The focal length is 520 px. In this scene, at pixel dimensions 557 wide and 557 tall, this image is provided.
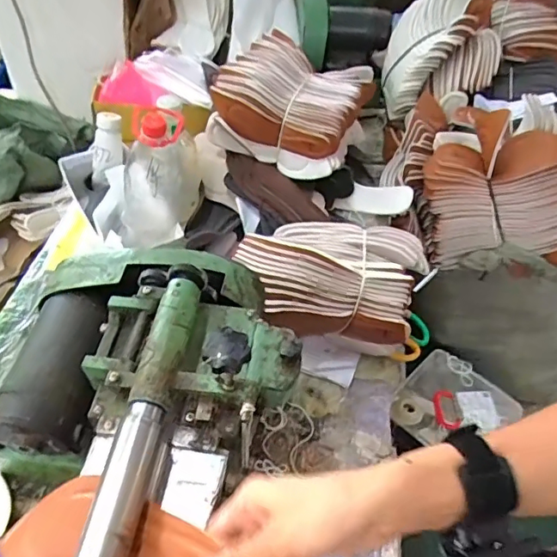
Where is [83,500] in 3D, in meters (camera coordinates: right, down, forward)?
(-0.158, 0.180, 0.424)

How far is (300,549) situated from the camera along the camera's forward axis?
0.305 m

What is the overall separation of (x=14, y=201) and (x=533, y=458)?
129.8cm

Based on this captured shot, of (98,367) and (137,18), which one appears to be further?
(137,18)

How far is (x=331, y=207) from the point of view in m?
1.003

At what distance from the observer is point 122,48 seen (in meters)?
1.138

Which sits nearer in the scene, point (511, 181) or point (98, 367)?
point (98, 367)

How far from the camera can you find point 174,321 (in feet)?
1.575

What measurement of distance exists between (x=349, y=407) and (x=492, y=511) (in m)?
0.412

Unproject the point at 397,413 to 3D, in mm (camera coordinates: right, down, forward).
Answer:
(253, 288, 1111)

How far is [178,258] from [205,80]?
1.907 ft

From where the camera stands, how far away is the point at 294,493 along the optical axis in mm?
324

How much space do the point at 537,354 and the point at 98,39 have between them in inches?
47.60

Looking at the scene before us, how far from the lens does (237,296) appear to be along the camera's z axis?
57.0 cm

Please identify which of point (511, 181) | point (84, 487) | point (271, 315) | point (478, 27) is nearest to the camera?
point (84, 487)

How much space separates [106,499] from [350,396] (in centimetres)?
41.8

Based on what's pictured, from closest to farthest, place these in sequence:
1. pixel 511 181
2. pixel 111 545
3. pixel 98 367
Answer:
1. pixel 111 545
2. pixel 98 367
3. pixel 511 181

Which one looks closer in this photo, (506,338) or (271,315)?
(271,315)

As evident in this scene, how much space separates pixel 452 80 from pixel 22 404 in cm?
93.7

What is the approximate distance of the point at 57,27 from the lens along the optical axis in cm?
112.1

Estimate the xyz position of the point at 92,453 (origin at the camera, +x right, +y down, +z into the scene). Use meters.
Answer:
(-0.161, 0.152, 0.453)

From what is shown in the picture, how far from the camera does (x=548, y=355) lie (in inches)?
47.06

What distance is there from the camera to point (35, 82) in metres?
1.199
